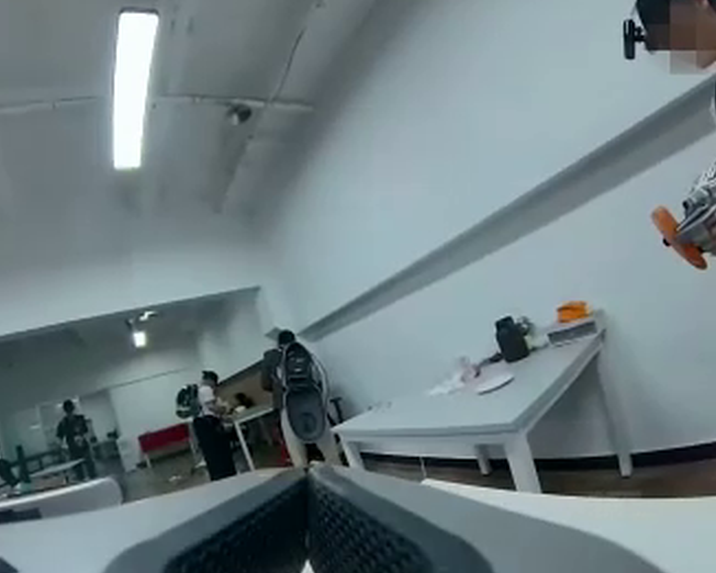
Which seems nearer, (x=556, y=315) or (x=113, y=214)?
(x=556, y=315)

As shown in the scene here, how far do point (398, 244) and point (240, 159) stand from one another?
5.706ft

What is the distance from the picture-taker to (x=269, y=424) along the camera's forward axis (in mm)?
5068

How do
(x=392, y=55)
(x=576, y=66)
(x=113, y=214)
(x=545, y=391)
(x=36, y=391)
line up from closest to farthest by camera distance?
(x=545, y=391) < (x=576, y=66) < (x=392, y=55) < (x=113, y=214) < (x=36, y=391)

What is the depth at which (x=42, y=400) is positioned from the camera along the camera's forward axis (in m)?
3.73

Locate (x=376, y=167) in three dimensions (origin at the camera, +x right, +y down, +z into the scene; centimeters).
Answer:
(13.9, -81.5, 224.0)

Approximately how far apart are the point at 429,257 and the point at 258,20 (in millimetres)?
1990

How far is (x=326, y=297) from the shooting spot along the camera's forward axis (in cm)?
299.2

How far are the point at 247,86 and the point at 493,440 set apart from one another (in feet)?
9.30

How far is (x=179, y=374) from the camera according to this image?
512.7cm

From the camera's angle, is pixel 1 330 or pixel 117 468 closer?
pixel 1 330

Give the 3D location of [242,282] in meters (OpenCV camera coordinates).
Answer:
(-1.254, -0.054, 3.478)

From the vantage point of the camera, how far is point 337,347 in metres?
3.16

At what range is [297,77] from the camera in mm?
2268

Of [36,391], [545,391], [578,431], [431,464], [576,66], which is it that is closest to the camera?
[545,391]

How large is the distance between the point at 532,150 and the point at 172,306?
3265 mm

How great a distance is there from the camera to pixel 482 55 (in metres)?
1.52

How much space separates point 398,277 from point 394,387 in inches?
36.10

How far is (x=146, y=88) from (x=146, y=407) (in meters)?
5.04

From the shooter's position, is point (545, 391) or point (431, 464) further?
point (431, 464)

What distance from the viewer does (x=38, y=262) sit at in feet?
7.71

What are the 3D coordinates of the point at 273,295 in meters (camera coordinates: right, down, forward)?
(-0.930, 0.095, 3.580)

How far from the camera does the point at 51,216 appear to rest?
8.219 ft
